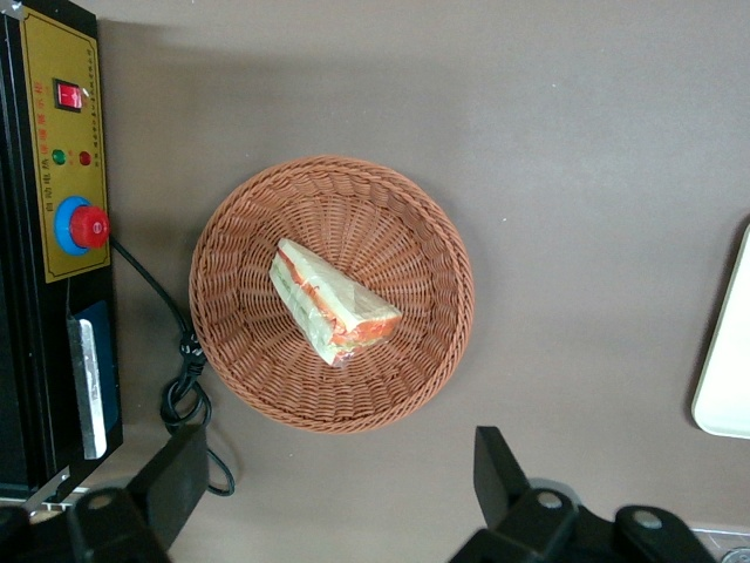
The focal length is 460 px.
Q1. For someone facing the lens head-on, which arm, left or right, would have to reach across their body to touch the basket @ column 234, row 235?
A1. left

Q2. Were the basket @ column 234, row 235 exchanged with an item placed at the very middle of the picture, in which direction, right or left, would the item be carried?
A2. left

